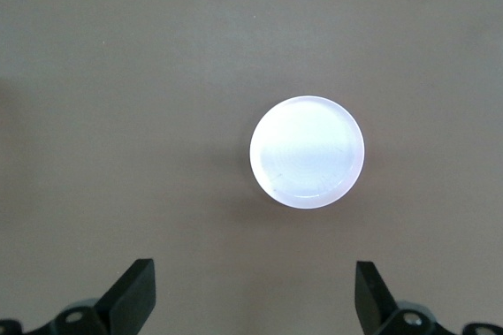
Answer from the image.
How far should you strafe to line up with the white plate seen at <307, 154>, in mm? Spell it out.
fifty-eight millimetres right
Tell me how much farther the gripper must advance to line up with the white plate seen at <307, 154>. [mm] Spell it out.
four hundred seven millimetres
